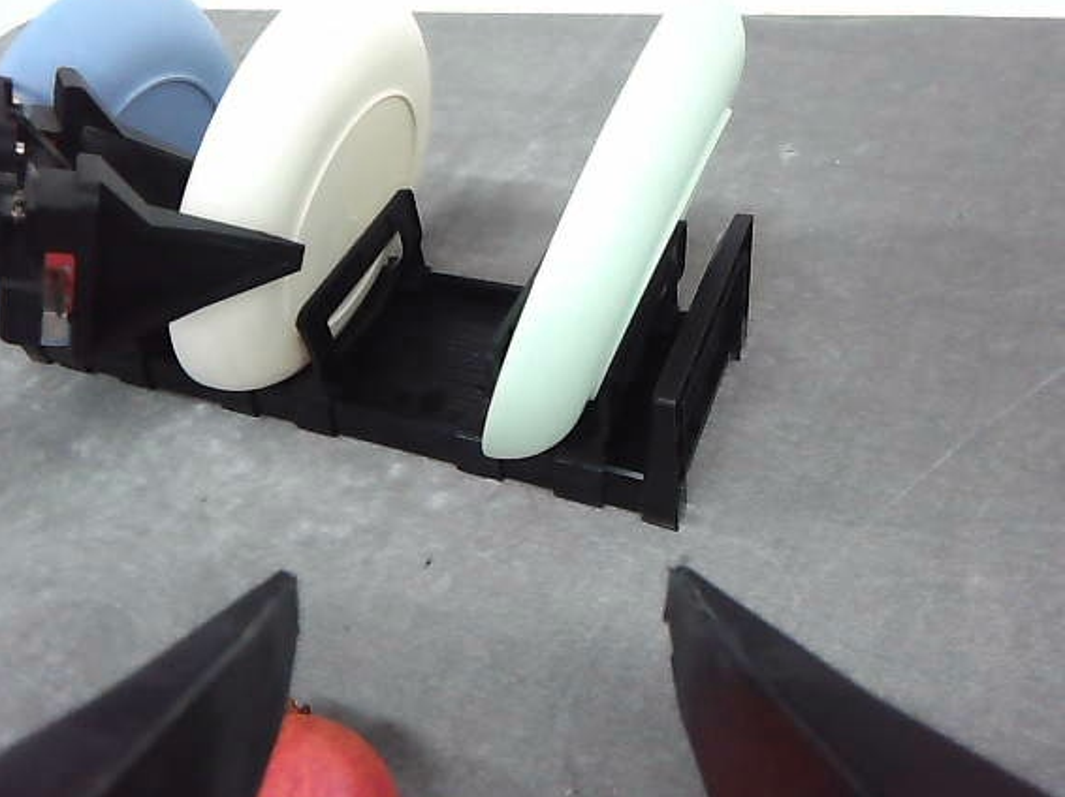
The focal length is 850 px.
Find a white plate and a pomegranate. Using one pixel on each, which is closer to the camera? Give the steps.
White plate: pixel (318, 128), depth ≈ 32.4 cm
Pomegranate: pixel (326, 796), depth ≈ 24.2 cm
Depths: 24.2 < 32.4
Closer: pomegranate
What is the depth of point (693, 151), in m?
0.268
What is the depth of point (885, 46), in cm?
59.1
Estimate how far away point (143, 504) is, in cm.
41.8
